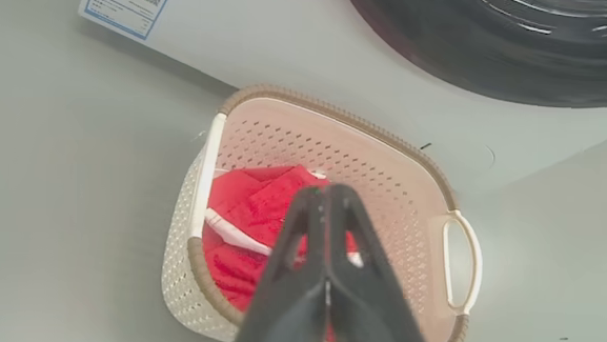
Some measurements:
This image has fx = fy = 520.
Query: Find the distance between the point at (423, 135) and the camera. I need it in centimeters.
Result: approximately 64.8cm
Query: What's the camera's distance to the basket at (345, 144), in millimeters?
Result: approximately 557mm
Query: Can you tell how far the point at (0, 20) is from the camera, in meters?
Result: approximately 0.530m
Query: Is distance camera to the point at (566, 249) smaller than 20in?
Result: no
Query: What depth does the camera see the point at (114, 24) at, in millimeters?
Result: approximately 553mm
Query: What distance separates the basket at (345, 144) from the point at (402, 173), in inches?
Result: approximately 3.0in
